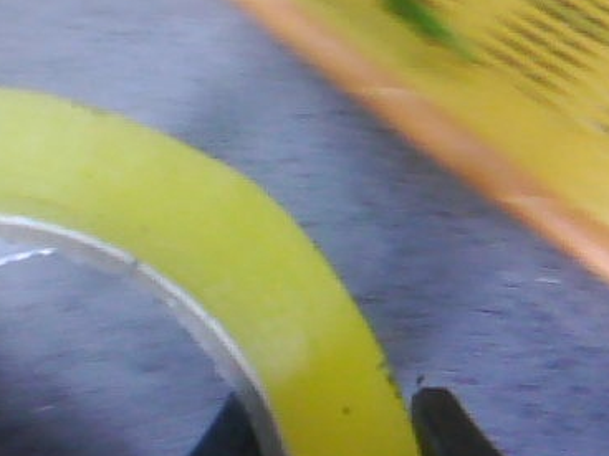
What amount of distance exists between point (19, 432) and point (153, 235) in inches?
8.26

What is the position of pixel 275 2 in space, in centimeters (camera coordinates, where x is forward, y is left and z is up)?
(21.2, 0.7, 5.8)

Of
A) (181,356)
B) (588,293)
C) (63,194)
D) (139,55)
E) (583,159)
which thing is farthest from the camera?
(139,55)

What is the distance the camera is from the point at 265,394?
9.3 cm

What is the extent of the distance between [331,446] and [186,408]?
18.1cm

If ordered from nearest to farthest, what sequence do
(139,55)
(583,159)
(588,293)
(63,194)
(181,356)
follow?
(63,194)
(583,159)
(588,293)
(181,356)
(139,55)

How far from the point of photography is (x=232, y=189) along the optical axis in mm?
99

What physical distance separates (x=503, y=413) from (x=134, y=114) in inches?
6.31

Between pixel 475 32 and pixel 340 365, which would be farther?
pixel 475 32

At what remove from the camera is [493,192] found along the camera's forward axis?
0.193 metres

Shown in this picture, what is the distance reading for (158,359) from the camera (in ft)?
0.889

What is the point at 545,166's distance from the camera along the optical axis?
0.195m

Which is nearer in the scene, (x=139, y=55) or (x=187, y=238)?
(x=187, y=238)

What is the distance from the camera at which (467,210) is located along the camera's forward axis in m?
0.255

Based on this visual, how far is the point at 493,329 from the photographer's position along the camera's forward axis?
0.810 feet

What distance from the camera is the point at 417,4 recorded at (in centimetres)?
25.7

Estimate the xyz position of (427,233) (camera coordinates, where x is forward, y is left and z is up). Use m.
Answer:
(0.257, -0.039, -0.002)

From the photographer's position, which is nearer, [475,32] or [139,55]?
[475,32]

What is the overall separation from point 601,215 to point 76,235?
13.2cm

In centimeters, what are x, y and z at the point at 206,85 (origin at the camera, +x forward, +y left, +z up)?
(28.6, 3.4, 4.9)

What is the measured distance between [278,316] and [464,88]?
0.137 metres

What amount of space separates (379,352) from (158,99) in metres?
0.211

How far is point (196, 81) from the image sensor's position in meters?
0.287
